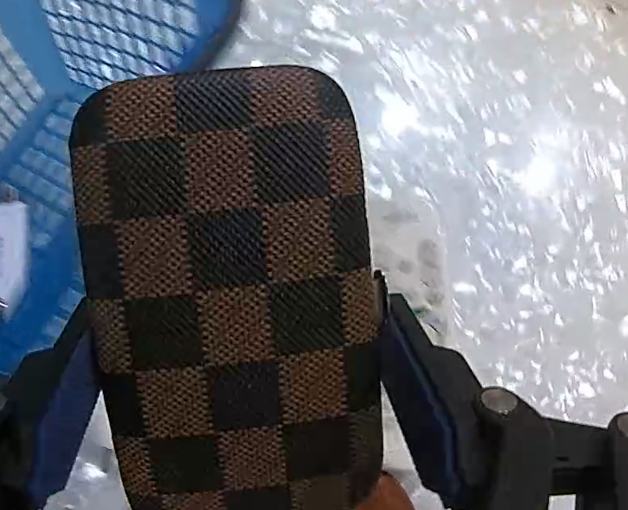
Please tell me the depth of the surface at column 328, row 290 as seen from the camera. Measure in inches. Approximately 3.9 in.
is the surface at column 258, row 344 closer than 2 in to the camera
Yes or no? No.
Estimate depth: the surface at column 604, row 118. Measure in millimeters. Approximately 325 mm.
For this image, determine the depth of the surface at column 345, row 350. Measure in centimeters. Approximately 9.9 cm.
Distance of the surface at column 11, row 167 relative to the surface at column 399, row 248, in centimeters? Approximately 24.9 cm.
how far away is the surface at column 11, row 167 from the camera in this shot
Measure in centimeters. Approximately 27.6 cm.
